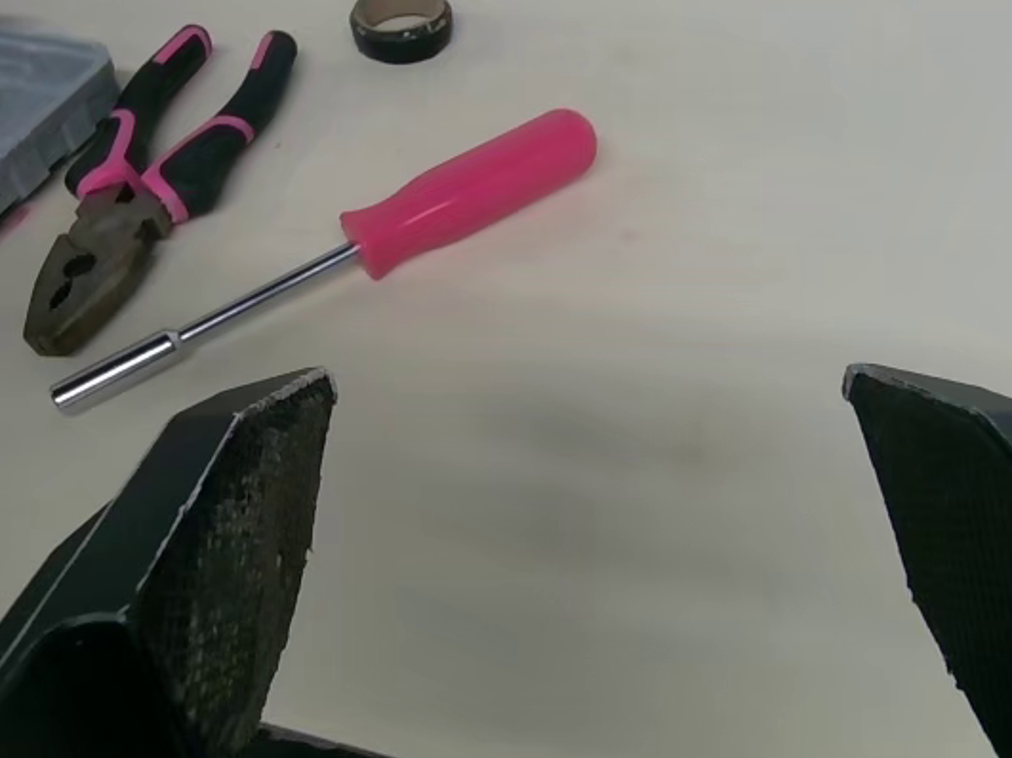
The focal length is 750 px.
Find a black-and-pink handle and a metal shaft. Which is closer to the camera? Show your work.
Black-and-pink handle: pixel (185, 179), depth ≈ 23.8 cm
Metal shaft: pixel (164, 347), depth ≈ 20.4 cm
Compare the depths: 20.4 < 23.8
Closer: metal shaft
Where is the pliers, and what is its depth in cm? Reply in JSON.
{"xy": [130, 195], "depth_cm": 23.7}
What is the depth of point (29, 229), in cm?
24.6
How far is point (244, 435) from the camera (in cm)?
7.2
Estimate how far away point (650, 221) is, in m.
0.232
